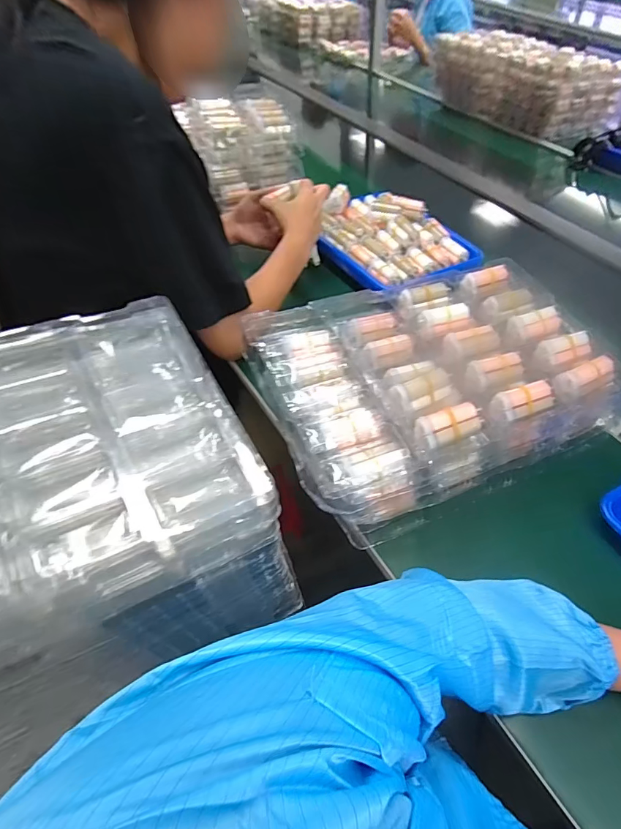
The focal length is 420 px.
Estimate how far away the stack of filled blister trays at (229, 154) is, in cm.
90.1
